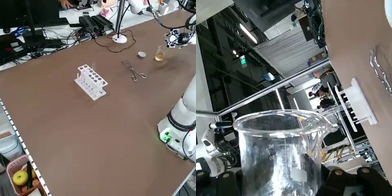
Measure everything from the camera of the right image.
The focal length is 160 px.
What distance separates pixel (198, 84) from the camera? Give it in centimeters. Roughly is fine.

About 287 cm

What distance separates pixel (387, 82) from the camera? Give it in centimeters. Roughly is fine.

About 37 cm

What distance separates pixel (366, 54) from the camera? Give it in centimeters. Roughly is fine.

About 44 cm

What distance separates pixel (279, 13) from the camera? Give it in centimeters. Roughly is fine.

About 104 cm

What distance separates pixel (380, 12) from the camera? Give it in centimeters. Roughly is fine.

About 28 cm

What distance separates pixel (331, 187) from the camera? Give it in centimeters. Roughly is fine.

About 9 cm

